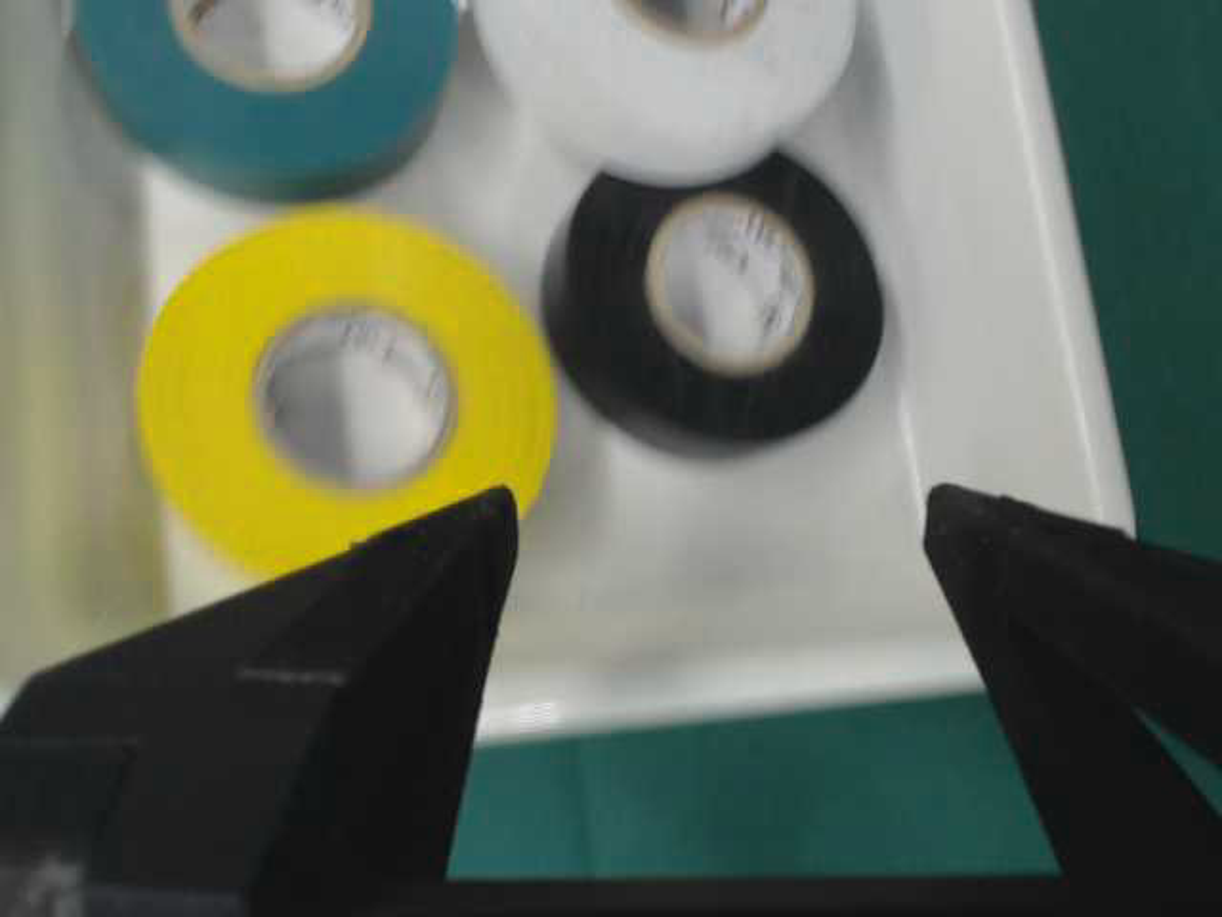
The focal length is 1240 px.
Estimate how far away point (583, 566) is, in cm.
25.4
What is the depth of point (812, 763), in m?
0.260
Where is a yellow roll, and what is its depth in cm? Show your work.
Position in the image: (346, 392)
Opposite edges: (141, 428), (535, 334)
Size in the image = sqrt((535 - 141)^2 + (428 - 334)^2) = 405 px
Real size: about 7.4 cm
Depth = focal length * real size / size in the image = 1240 * 7.4 / 405 = 22.7 cm
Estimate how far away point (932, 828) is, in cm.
26.4
